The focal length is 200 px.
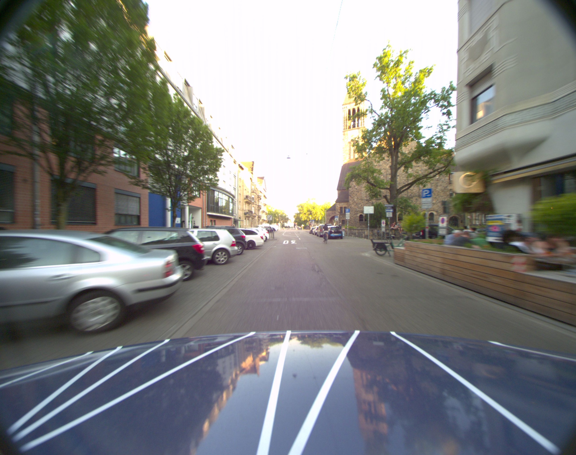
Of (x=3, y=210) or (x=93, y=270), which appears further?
(x=3, y=210)

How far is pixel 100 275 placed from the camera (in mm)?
2903

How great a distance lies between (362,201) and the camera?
39696 millimetres

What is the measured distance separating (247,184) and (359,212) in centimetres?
2935

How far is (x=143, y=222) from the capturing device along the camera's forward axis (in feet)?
53.7

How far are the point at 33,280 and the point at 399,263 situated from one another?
8.66m

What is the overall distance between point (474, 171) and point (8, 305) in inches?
516

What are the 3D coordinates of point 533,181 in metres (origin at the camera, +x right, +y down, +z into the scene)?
(8.14, -1.62, 6.75)

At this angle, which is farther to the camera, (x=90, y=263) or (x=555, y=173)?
(x=555, y=173)

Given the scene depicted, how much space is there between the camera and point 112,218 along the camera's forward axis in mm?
13534

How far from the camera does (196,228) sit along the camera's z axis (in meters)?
27.3

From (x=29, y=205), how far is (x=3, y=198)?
0.77m

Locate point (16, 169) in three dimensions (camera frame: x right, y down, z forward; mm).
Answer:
(-11917, -2624, 8853)

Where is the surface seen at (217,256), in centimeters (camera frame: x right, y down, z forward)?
(-281, 104, 790)

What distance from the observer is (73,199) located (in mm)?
7893

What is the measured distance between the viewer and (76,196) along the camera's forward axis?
7998 mm

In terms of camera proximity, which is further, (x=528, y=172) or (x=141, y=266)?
(x=528, y=172)

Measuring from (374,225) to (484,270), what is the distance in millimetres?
34264

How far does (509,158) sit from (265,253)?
11.6 metres

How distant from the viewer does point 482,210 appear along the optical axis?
27.1ft

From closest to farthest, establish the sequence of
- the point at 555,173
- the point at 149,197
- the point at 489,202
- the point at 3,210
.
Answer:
1. the point at 555,173
2. the point at 489,202
3. the point at 3,210
4. the point at 149,197

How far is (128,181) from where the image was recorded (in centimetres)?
1493

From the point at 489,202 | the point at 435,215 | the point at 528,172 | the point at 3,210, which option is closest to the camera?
the point at 528,172
